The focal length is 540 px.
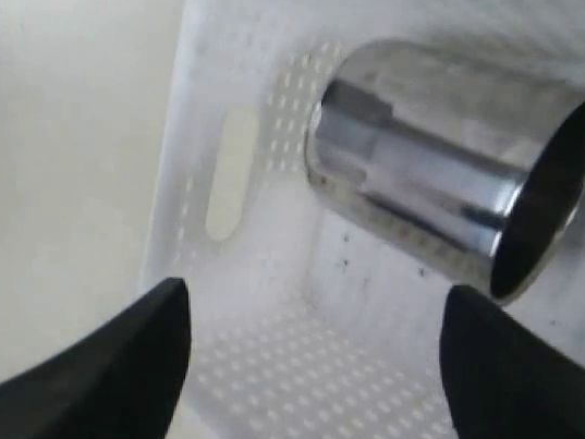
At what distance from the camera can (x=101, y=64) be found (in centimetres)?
40.0

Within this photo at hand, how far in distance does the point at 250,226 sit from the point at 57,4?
0.31 metres

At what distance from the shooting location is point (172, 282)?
0.370 feet

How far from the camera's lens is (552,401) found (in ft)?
0.24

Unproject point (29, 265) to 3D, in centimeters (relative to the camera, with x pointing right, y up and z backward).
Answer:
(-23.8, -4.1, -50.1)

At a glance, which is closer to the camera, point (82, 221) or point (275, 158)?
point (275, 158)

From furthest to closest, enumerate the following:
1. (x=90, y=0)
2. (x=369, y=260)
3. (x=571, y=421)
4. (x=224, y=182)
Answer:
(x=90, y=0)
(x=224, y=182)
(x=369, y=260)
(x=571, y=421)

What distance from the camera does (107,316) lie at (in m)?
0.41

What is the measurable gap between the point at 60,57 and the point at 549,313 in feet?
1.36

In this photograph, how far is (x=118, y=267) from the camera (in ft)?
1.29

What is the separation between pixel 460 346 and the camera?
4.24 inches

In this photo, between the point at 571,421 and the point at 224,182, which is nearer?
the point at 571,421

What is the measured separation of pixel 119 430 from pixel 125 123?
32.7 cm

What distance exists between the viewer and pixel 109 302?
1.325 feet

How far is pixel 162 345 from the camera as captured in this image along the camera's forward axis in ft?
0.34

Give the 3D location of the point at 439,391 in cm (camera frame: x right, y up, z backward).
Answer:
(6.0, -7.0, -22.6)

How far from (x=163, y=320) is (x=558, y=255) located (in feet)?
0.48

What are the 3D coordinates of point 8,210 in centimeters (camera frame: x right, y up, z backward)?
(-27.5, 0.9, -53.1)

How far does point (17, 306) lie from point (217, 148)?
0.38 meters

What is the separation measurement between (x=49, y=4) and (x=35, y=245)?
21.0cm

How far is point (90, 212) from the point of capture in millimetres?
420

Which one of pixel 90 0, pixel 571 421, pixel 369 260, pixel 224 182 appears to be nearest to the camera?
pixel 571 421
